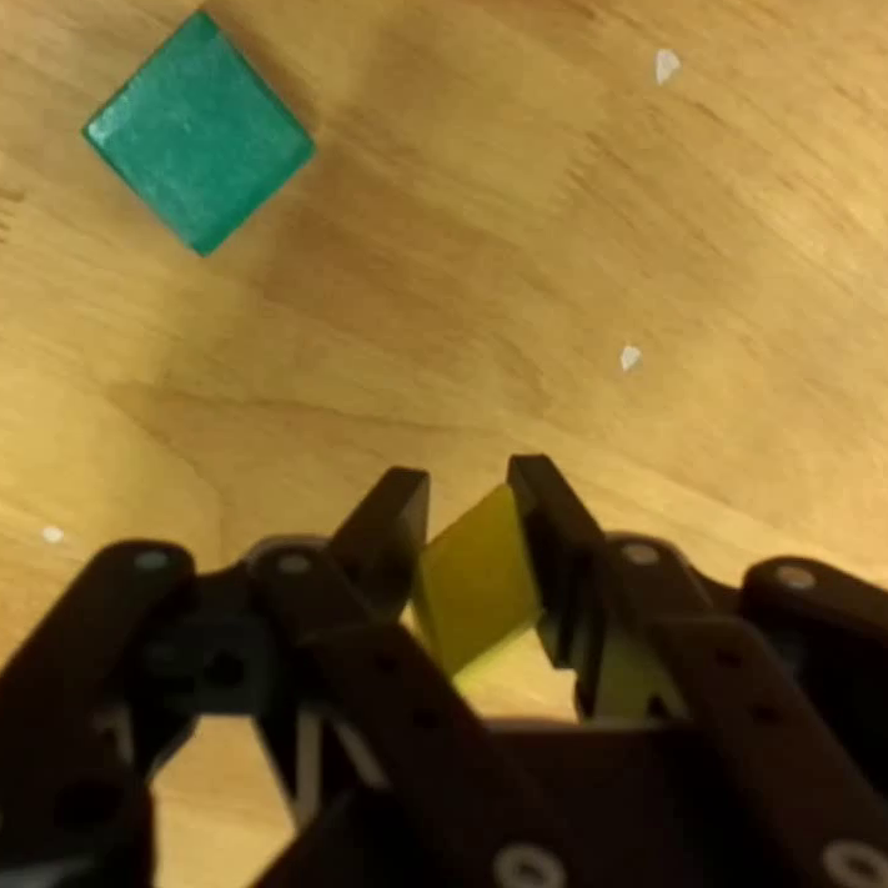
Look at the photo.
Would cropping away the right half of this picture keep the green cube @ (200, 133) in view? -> yes
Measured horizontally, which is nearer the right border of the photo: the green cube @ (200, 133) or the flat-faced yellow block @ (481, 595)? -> the flat-faced yellow block
